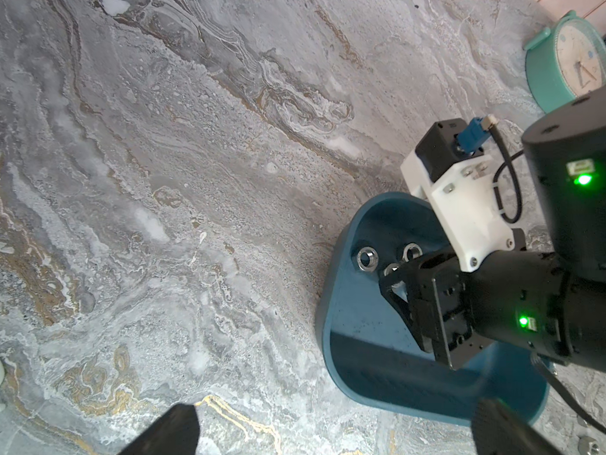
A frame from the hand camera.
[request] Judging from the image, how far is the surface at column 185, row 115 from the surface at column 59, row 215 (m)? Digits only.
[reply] 0.12
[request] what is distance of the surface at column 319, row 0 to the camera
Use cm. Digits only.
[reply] 33
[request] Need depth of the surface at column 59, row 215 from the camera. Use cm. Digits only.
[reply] 25
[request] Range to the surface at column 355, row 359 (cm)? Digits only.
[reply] 28
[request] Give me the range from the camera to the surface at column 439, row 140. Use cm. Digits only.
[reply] 19
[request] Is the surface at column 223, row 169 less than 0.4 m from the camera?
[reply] Yes.
